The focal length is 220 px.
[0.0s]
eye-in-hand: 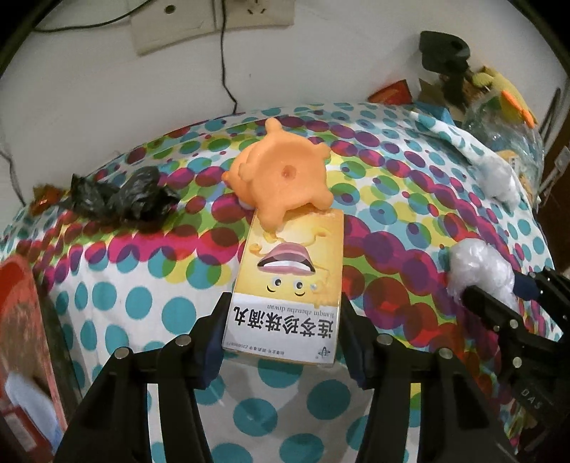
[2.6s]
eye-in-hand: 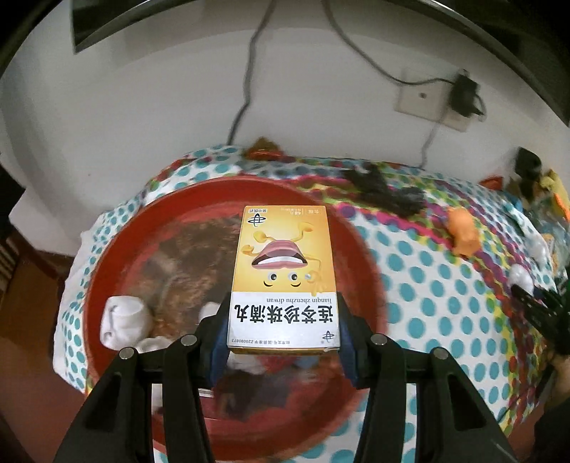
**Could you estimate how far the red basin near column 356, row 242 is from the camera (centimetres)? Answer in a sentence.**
Its depth is about 22.2 centimeters.

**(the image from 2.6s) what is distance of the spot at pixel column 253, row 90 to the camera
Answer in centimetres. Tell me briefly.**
Roughly 29.1 centimeters.

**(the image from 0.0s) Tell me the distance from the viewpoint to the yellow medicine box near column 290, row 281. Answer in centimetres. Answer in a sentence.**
I'd say 10.6 centimeters.

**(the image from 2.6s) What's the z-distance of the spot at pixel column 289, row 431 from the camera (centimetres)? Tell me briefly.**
About 13.7 centimeters.

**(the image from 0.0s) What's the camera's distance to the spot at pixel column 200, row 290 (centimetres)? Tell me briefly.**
About 12.8 centimeters.

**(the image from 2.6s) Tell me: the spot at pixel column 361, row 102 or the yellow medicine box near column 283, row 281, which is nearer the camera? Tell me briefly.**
The yellow medicine box near column 283, row 281, I think.

